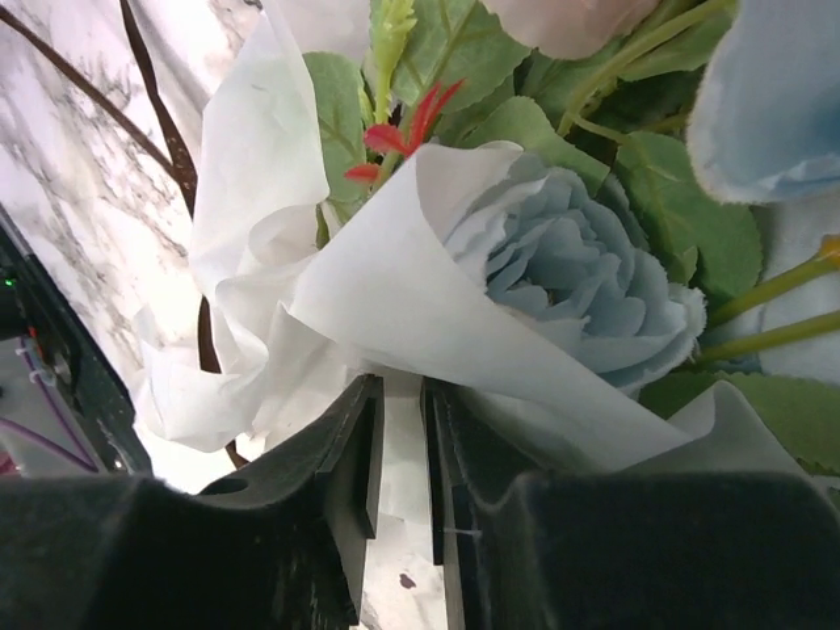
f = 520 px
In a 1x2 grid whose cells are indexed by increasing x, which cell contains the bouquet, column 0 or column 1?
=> column 1
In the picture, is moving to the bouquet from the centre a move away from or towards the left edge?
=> away from
